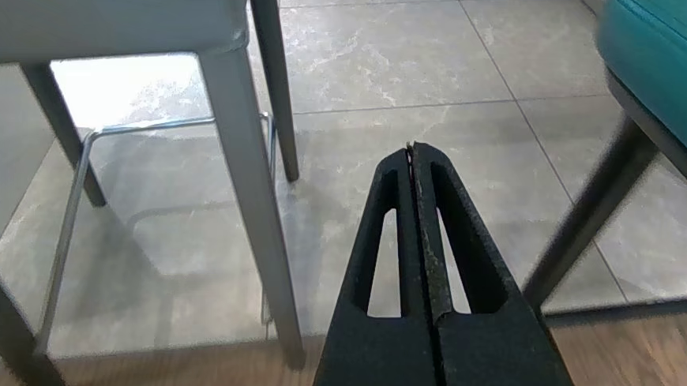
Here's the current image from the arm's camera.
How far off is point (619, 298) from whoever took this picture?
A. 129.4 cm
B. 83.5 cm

B

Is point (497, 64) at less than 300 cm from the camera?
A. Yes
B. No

A

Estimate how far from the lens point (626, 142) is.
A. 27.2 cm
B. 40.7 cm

B

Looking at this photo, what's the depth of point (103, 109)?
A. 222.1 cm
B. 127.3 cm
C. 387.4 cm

B

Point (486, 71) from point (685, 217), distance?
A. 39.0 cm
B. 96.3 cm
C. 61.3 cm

C

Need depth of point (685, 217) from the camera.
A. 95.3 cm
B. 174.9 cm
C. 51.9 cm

A

